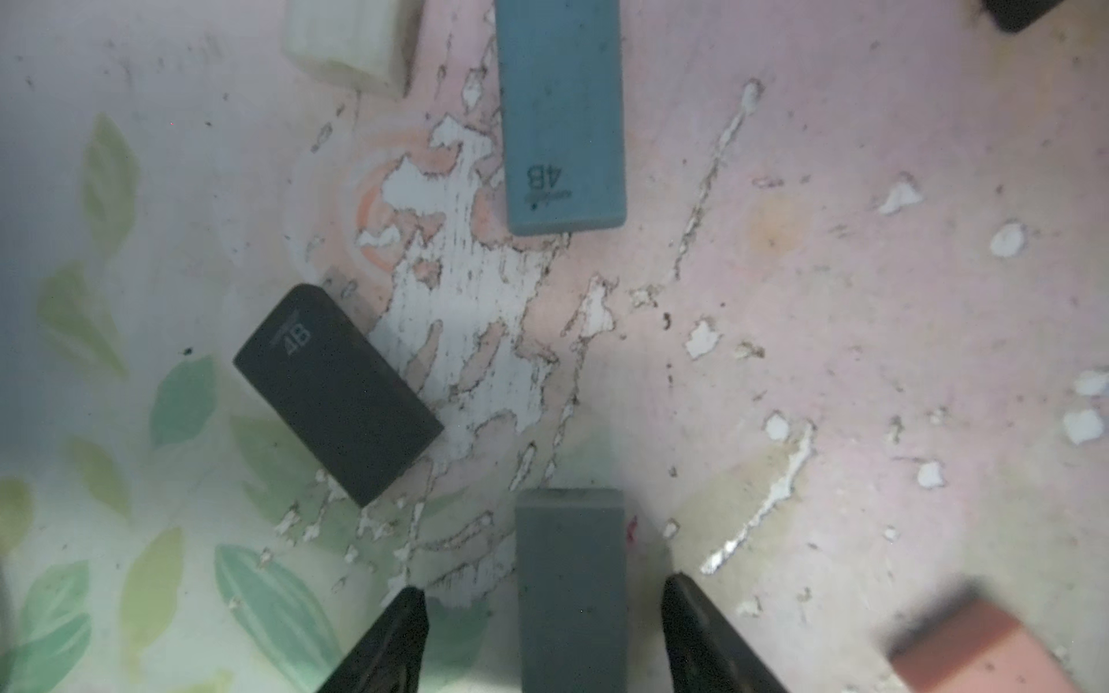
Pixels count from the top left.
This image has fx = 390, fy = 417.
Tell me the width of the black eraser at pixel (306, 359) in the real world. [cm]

That'd be about 2.5 cm.

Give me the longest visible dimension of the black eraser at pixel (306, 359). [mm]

About 43 mm, I think.

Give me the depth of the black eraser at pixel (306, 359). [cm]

Around 8.5 cm.

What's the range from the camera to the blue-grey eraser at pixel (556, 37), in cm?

It's roughly 7.4 cm from the lens.

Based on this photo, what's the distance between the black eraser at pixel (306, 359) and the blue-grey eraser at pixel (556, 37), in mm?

It comes to 80 mm.

